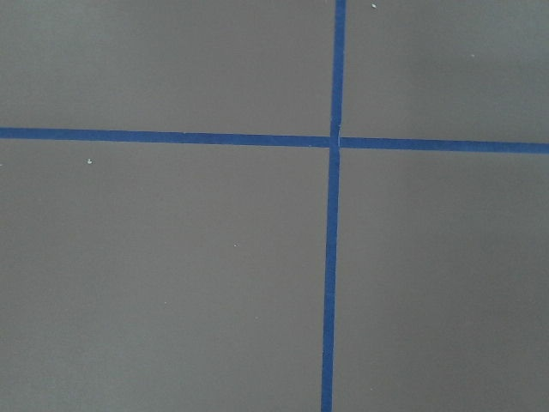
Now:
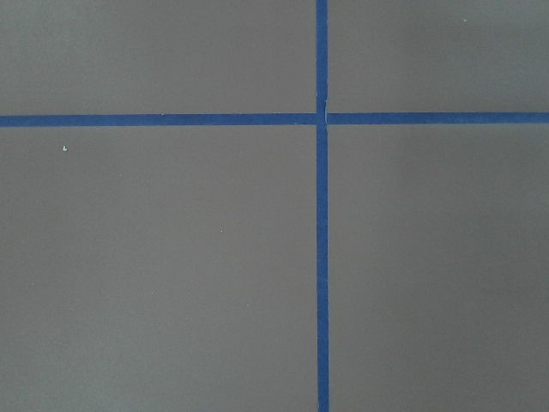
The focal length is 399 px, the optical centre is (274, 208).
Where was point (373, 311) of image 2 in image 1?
[378, 326]
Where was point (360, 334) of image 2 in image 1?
[365, 348]
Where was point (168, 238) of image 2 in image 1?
[185, 249]
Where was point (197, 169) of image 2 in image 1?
[215, 185]
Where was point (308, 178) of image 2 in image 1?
[320, 198]
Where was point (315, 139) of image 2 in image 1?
[327, 161]
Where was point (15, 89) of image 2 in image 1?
[47, 104]
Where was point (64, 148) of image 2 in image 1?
[89, 161]
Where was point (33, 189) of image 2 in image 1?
[58, 198]
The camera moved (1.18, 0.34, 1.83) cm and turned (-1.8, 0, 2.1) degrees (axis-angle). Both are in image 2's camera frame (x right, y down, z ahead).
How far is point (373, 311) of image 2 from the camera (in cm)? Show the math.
Same point in image 1: (378, 326)
Lens distortion: small
With the camera's turn undone = (378, 326) rotated by (1.8, 0, -2.1) degrees = (381, 309)
Disparity in x = 381 - 373 = 8 px, too small to triangulate
Depth by eye ≈ 34.8 cm
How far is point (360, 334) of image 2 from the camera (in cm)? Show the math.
Same point in image 1: (365, 348)
Lens distortion: small
With the camera's turn undone = (365, 348) rotated by (1.8, 0, -2.1) degrees = (369, 331)
Disparity in x = 369 - 360 = 9 px, too small to triangulate
Depth by eye ≈ 34.8 cm
